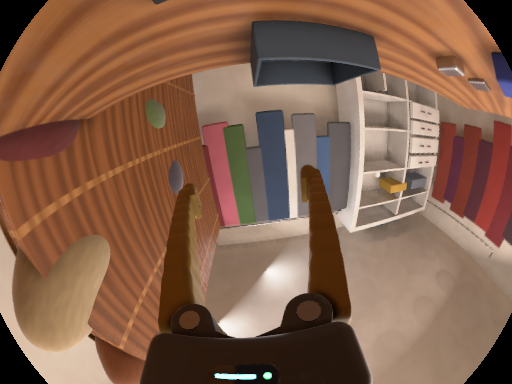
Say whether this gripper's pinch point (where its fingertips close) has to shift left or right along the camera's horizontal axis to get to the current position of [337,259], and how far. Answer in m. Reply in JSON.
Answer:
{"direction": "right", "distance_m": 0.050}

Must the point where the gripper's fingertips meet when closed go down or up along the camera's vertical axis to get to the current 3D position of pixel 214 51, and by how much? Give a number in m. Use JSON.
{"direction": "up", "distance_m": 0.222}

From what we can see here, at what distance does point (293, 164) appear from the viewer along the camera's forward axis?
1766 mm

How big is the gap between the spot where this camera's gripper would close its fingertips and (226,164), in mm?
1558

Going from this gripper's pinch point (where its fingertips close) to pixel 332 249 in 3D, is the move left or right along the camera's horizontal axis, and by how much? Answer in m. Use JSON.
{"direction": "right", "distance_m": 0.051}

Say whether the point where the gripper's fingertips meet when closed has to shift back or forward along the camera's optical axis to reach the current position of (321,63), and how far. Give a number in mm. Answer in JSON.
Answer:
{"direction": "forward", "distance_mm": 40}

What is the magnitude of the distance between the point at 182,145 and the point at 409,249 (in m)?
3.089

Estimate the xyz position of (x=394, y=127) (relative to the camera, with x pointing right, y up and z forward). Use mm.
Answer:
(1896, 883, 1673)

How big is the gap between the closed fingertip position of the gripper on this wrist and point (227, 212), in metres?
1.769

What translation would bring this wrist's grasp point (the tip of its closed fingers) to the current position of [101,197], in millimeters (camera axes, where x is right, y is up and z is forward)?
(-430, -22, 110)

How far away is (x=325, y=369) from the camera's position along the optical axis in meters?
0.023

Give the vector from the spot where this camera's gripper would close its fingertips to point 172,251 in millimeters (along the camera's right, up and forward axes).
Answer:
(-46, -46, -135)

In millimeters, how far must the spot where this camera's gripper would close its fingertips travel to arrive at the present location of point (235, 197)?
1664

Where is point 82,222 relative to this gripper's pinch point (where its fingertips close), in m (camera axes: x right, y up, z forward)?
(-0.422, -0.083, 0.028)

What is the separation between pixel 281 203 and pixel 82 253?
1840 mm

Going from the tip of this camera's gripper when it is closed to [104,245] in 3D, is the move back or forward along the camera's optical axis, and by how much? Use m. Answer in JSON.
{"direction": "forward", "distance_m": 0.087}

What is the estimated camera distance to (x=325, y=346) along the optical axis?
1.18 inches

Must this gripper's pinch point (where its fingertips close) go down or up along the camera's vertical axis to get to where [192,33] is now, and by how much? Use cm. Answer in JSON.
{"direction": "up", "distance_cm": 19.1}

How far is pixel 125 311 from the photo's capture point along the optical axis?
31.5 cm

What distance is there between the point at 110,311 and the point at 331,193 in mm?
2131
